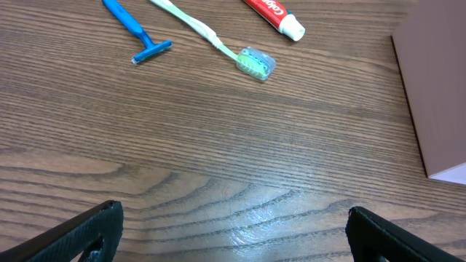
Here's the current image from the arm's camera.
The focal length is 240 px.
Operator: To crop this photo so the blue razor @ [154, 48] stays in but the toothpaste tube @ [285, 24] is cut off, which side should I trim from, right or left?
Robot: right
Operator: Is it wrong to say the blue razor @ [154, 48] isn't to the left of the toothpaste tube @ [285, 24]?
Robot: yes
